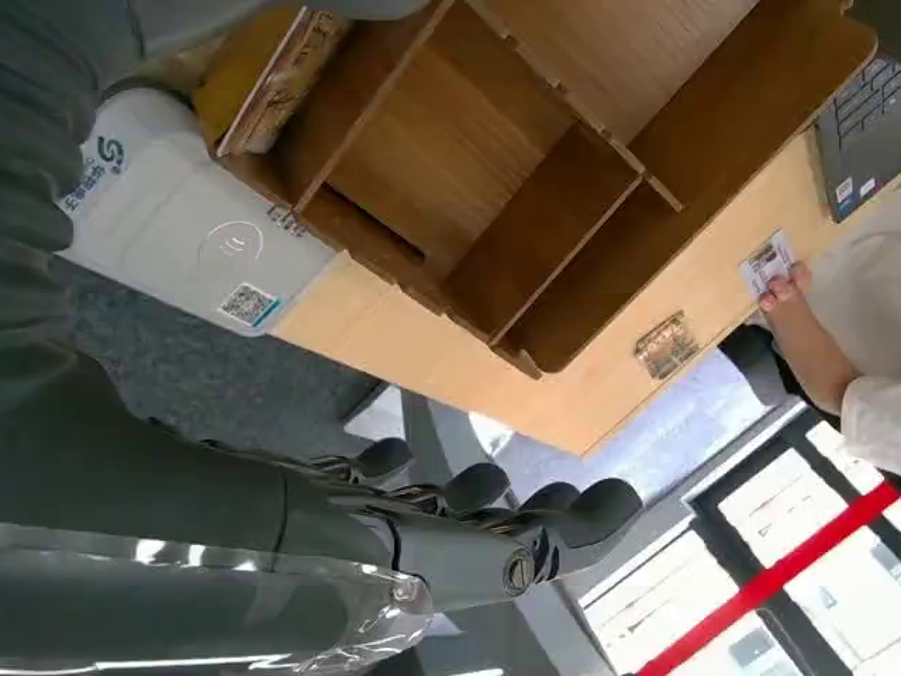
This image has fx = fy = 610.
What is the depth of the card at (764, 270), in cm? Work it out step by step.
Actual size ≈ 5.3 cm
Edge pixels: (748, 287), (789, 246)
Size in pixels = √((789 - 748)² + (287 - 246)²) = 58 px
Distance = focal length × actual size / size in pixels = 610 × 5.3 / 58 = 55.7 cm
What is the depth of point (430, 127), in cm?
26.9
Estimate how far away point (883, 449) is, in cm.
85.0
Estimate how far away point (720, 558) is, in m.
3.350
